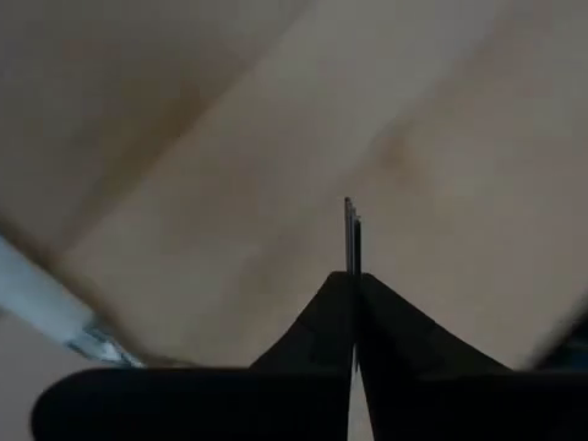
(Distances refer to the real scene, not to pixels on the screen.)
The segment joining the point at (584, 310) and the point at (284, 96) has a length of 8.2 in.
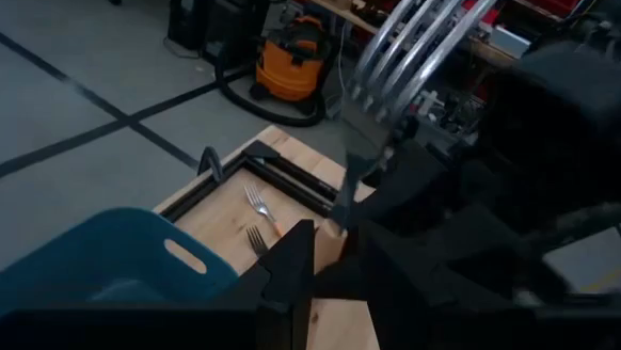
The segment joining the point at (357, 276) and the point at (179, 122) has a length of 85.2 in.
